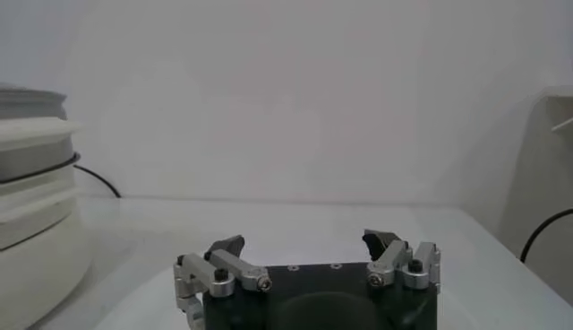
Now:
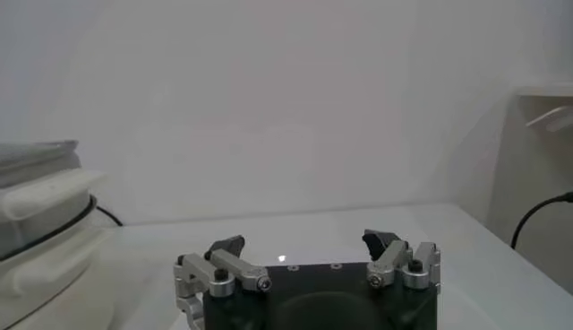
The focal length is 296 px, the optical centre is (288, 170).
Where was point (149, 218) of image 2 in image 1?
[146, 191]
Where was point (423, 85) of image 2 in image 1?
[440, 77]
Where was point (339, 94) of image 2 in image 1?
[349, 80]
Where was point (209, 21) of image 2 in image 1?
out of view
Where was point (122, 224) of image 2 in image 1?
[120, 196]
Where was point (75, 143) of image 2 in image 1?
[64, 96]
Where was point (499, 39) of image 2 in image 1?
[528, 33]
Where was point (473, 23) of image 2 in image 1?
[501, 13]
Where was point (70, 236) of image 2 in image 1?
[40, 183]
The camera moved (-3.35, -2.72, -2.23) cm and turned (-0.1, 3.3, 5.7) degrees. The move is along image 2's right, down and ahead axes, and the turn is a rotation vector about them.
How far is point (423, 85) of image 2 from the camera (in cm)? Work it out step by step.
In image 1: (440, 77)
Lens distortion: small
With the camera's turn undone = (440, 77) rotated by (0.1, -3.3, -5.7) degrees = (410, 65)
Shift in y = 65 - 85 = -20 px
Pixels from centre = 65 - 170 = -105 px
Depth = (focal length * move down - pixels from centre * move ahead) / shift = (296 * (-2.72) - (-105) * (-2.23)) / (-20) = (-805.12 - 234.15) / (-20) = -1039.27 / (-20) = 52.0 cm
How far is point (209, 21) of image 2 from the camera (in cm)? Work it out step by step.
In image 1: out of view, so can't triangulate
Depth ≈ 51.6 cm
